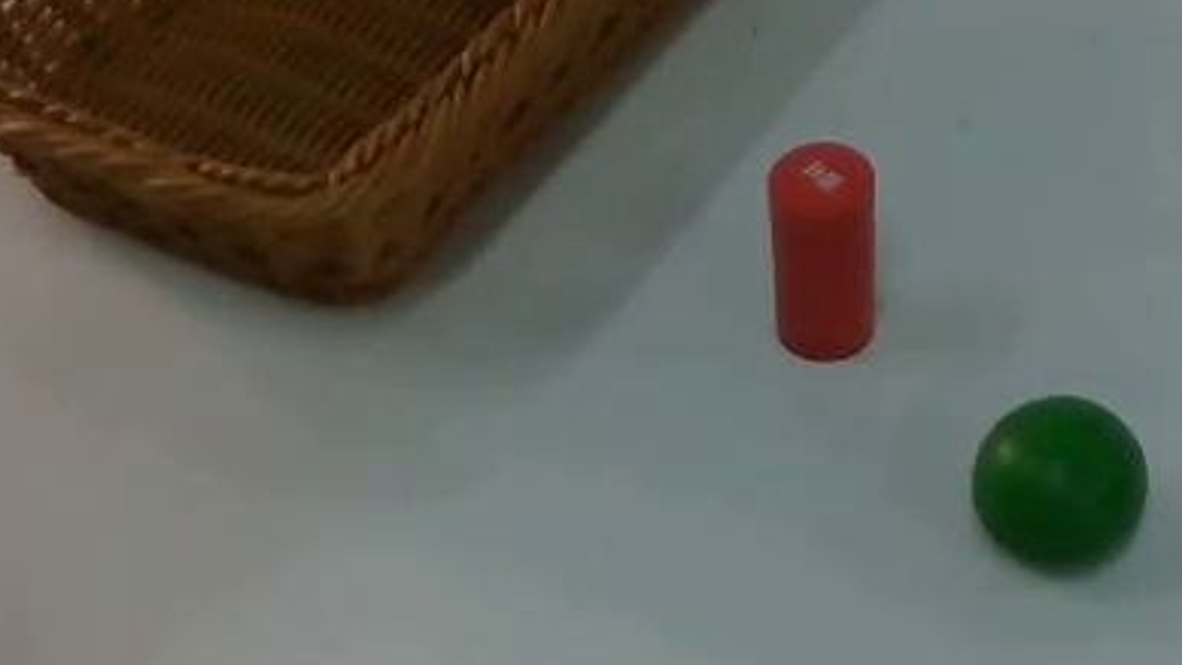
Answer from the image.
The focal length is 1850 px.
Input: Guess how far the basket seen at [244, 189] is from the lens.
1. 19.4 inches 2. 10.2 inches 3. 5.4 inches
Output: 1
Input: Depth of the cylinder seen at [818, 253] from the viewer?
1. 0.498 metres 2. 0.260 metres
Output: 1
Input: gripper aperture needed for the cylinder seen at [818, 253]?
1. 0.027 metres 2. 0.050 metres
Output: 1
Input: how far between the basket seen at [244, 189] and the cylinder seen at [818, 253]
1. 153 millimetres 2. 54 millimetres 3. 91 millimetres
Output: 1
